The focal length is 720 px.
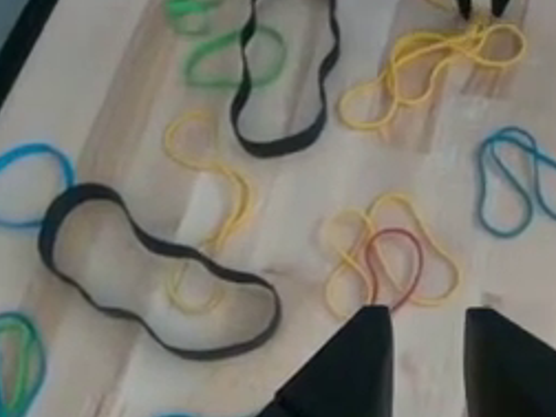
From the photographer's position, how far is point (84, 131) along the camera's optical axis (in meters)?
0.466

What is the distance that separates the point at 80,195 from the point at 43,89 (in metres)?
0.088

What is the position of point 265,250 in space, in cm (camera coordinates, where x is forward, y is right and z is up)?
(41.2, -0.6, -2.4)

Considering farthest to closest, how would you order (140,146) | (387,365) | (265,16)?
(265,16), (140,146), (387,365)

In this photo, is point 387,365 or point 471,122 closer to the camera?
point 387,365

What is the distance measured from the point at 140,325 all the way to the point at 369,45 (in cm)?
22.7

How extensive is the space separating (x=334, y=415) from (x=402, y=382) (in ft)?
1.013

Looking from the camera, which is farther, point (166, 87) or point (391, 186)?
point (166, 87)

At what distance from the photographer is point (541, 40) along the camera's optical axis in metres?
0.453

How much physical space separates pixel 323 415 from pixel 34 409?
35.3cm

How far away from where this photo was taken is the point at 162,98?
0.470 metres

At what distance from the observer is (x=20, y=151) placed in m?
0.463

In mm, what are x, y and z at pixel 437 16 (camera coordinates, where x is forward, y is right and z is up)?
(472, 107, 128)

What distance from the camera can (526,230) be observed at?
39.5 cm

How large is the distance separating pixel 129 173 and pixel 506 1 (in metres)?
0.260

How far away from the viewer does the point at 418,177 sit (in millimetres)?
419

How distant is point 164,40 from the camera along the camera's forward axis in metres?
0.492

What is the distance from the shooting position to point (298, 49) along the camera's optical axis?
1.555 feet

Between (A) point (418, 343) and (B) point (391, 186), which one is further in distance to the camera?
(B) point (391, 186)

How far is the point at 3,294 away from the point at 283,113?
0.192 metres

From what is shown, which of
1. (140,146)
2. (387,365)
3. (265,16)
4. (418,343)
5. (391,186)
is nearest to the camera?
(387,365)

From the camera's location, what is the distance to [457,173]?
1.369 ft

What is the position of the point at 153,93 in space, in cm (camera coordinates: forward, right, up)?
(47.3, -7.7, 7.3)
